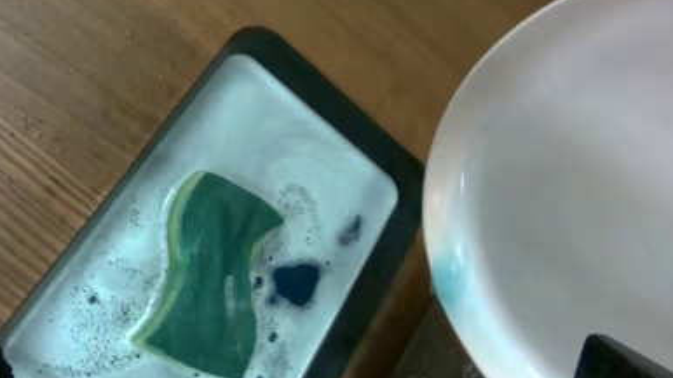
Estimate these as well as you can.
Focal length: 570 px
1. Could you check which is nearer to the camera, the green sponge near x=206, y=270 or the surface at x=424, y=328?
green sponge near x=206, y=270
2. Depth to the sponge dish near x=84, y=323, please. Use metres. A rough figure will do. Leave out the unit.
0.32
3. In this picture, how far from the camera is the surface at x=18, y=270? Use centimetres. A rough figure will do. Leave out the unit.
31
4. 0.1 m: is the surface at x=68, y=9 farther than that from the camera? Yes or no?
yes
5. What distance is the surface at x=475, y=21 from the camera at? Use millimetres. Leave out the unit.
528
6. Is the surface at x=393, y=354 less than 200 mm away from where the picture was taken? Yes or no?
no
